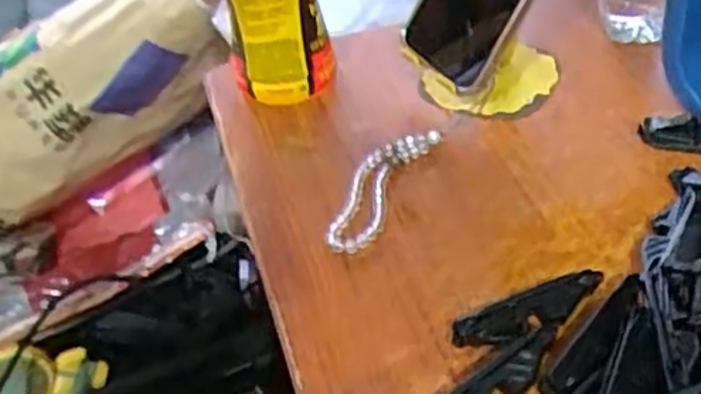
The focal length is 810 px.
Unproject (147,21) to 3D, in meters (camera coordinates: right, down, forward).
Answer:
(-0.182, -0.159, 0.754)

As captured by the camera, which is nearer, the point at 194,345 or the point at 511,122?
the point at 511,122

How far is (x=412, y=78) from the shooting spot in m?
0.56

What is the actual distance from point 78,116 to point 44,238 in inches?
7.30

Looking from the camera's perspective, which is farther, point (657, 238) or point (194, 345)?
point (194, 345)

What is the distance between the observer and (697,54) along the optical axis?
1.695 feet

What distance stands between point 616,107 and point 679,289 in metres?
0.19

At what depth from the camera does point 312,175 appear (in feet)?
1.67

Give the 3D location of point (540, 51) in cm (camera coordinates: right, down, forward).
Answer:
(13.8, -10.5, 57.3)

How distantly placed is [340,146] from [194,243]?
32.6 centimetres

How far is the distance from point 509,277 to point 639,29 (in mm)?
258

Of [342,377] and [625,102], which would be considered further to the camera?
[625,102]

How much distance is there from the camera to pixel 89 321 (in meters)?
0.84

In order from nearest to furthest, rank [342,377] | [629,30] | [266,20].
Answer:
[342,377]
[266,20]
[629,30]

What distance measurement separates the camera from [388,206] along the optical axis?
1.569ft

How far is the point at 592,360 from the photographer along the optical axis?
36.8 centimetres

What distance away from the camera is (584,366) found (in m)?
0.37

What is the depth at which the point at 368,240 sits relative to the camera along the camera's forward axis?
45.9cm

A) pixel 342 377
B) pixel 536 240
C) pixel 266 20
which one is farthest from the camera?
pixel 266 20

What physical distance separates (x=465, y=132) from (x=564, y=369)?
187mm

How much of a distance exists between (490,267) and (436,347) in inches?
2.40

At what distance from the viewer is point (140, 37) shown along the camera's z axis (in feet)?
2.47

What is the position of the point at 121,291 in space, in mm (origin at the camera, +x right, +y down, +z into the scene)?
(-215, 88, 820)
